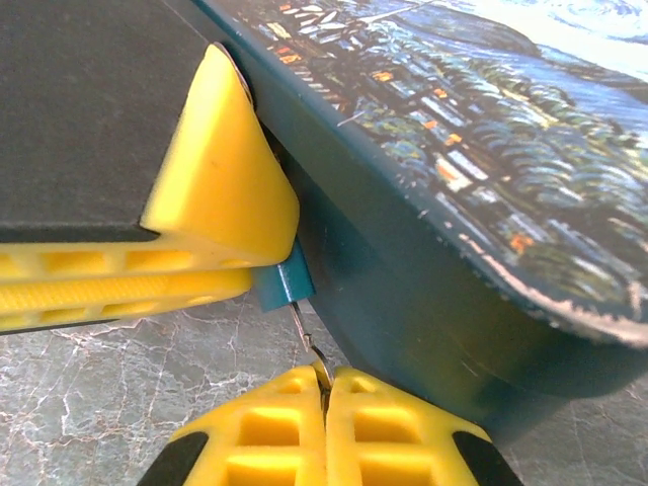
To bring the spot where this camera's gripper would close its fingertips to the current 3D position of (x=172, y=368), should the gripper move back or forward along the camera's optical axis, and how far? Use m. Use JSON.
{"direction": "forward", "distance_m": 0.039}

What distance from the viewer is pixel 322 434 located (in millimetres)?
64

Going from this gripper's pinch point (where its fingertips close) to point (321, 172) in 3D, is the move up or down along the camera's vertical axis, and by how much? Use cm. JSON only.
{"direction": "up", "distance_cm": 4.6}

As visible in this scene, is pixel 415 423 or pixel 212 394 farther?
pixel 212 394

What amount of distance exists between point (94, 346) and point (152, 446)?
4.5cm

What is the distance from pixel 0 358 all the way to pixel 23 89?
0.140 meters

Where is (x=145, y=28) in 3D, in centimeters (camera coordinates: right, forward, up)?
(-2.8, 5.9, 3.2)

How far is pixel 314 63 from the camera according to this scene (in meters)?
0.067

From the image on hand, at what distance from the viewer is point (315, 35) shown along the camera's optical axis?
73 mm

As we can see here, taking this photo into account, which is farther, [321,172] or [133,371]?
[133,371]

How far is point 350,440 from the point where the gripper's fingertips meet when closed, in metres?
0.032

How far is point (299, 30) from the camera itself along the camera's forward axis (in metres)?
0.073

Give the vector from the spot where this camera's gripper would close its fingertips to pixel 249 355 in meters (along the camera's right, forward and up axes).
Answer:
(-0.027, 0.039, -0.004)

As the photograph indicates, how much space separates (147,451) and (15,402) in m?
0.053

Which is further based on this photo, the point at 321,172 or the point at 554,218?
the point at 321,172

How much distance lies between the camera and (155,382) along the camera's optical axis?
130 mm

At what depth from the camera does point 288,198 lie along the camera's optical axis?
0.084 meters

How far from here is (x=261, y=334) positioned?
0.447 feet

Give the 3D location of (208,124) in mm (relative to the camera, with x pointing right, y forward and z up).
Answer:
(-18, 60, 18)

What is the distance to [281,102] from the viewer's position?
0.067 meters

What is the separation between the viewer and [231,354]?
13.3cm

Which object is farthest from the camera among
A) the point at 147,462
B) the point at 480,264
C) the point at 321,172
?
the point at 147,462

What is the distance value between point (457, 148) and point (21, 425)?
15.6cm

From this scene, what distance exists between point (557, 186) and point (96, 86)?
0.198 ft

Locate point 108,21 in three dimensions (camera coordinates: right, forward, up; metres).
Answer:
(-0.032, 0.056, 0.031)

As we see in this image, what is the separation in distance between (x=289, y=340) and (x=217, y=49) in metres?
0.095

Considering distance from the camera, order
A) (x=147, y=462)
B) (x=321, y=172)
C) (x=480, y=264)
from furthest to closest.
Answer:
(x=147, y=462) → (x=321, y=172) → (x=480, y=264)
